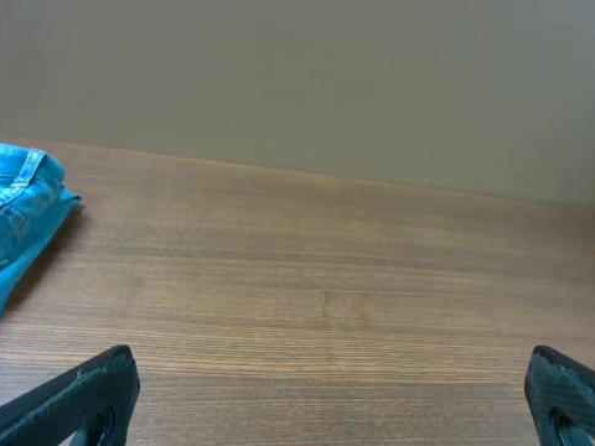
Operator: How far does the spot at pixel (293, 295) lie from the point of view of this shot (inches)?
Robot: 14.7 inches.
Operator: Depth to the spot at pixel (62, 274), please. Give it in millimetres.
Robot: Somewhere near 357 millimetres.
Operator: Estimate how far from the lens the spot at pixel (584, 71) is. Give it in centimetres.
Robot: It's about 55.2 centimetres away.
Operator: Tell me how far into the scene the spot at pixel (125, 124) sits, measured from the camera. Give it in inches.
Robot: The camera is 22.6 inches from the spot at pixel (125, 124).
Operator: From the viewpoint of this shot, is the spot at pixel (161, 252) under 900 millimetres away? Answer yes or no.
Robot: yes
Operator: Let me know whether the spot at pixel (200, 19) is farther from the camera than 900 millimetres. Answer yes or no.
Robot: no
